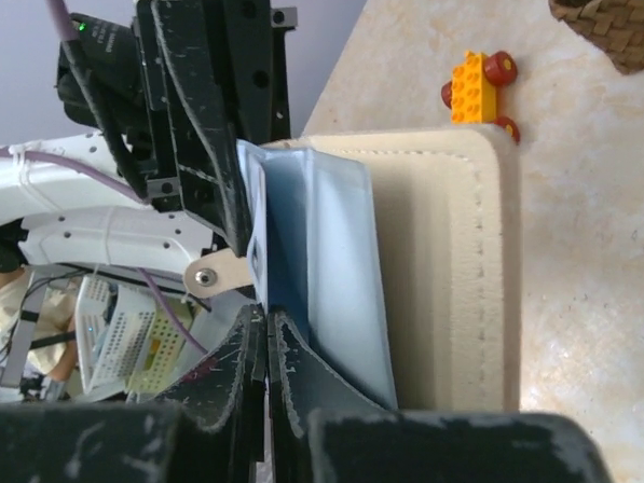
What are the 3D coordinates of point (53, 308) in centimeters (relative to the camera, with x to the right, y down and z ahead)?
(-78.1, 19.6, 128.2)

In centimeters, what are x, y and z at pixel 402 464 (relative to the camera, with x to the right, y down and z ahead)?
(0.5, 1.5, 3.2)

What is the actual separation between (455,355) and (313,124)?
640mm

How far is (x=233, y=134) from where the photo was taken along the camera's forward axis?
0.19 meters

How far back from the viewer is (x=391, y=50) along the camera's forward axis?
1.948 ft

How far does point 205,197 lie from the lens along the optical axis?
0.22 m

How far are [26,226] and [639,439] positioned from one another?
0.51 metres

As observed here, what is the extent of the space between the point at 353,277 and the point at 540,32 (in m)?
0.38

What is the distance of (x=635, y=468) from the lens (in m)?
0.27

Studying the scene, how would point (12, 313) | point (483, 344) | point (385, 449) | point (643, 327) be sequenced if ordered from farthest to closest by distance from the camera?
point (12, 313) > point (643, 327) > point (483, 344) > point (385, 449)

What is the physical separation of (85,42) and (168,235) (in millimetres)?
244

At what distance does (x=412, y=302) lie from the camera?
0.420ft

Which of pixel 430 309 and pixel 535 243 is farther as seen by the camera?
pixel 535 243

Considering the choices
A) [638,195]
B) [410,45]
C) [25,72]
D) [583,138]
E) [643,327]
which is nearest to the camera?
[643,327]

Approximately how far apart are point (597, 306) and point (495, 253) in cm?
23.9

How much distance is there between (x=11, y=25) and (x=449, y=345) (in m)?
0.72

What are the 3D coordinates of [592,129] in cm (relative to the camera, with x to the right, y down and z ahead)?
(18.8, -7.8, 34.4)

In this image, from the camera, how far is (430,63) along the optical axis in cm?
52.0

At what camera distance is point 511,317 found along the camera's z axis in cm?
11.4

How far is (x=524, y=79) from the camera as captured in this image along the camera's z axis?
0.41 m

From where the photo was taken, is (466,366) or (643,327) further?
(643,327)

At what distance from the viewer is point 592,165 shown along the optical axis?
13.24 inches

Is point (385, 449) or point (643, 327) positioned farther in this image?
point (643, 327)
